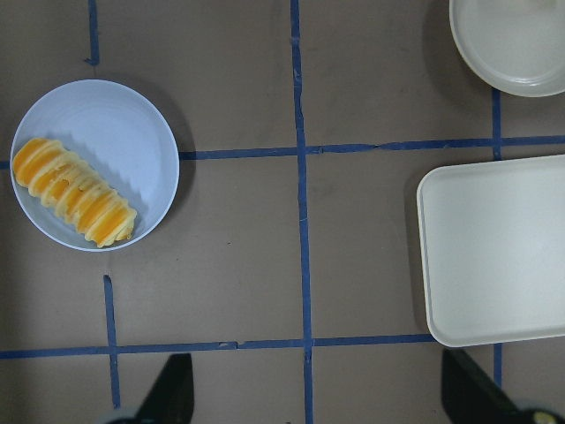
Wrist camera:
> What is the projected distance from the fingertips to the bread at (56, 176) along the approach direction in centimeters? A rough figure will do. Number only.
31
> Could you tell me how far to the left or right the bread at (56, 176) is from the fingers in centimeters? A rough figure will do.
27 left
> Report the bread at (56, 176)'s offset above or below the gripper's aim line in the gripper frame. In centimeters, please. A rough figure will do.
6 up
